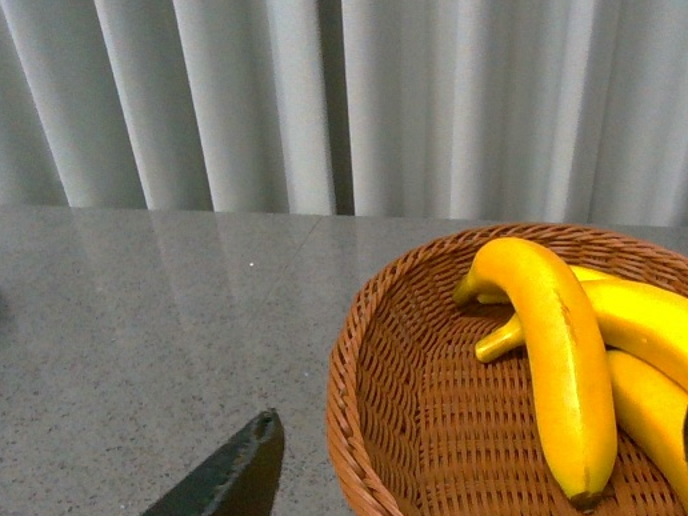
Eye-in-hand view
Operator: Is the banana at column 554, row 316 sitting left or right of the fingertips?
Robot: right
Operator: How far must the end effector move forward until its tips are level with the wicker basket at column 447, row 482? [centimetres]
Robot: 11.4 cm
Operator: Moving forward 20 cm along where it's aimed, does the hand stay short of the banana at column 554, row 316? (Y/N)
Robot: N
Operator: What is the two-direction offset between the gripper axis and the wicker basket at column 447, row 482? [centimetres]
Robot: right 0.4 cm and down 14.7 cm
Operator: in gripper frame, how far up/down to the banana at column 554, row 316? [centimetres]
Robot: down 8.0 cm
